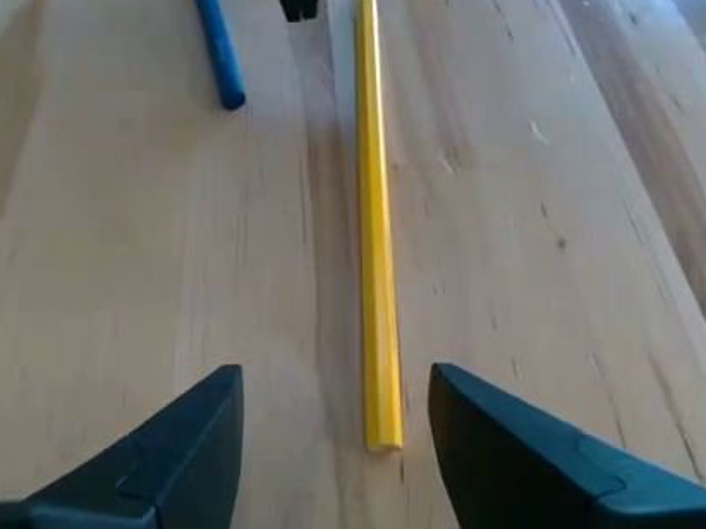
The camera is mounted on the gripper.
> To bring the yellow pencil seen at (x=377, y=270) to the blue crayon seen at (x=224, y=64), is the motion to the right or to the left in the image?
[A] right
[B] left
B
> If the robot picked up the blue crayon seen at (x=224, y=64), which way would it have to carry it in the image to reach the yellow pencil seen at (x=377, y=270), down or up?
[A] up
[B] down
B
